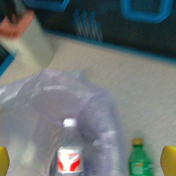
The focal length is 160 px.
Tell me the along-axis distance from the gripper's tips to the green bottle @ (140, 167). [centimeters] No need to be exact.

21 cm

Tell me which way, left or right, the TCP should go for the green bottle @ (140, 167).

right

